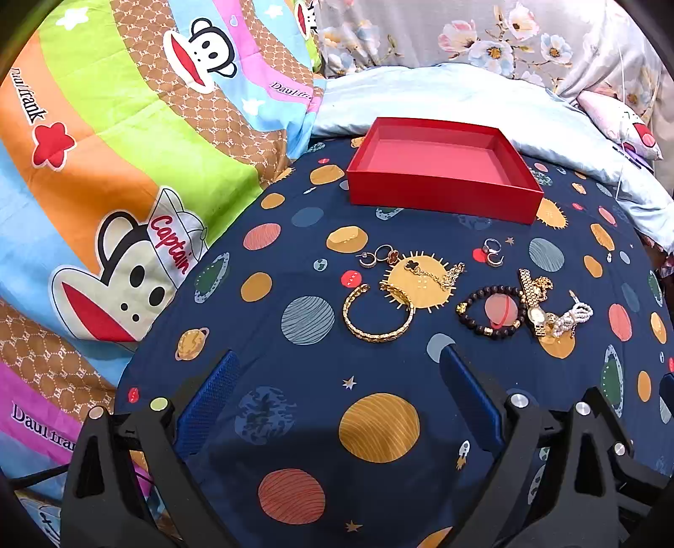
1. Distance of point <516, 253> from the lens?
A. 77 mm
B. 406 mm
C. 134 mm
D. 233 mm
D. 233 mm
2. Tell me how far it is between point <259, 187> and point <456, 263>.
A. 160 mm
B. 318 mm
B. 318 mm
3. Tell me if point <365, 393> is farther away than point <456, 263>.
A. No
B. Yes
A. No
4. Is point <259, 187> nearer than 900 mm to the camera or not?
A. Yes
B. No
A. Yes
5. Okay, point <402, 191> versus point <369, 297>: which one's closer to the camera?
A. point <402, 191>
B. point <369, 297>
B. point <369, 297>
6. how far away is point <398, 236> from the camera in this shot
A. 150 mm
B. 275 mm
B. 275 mm
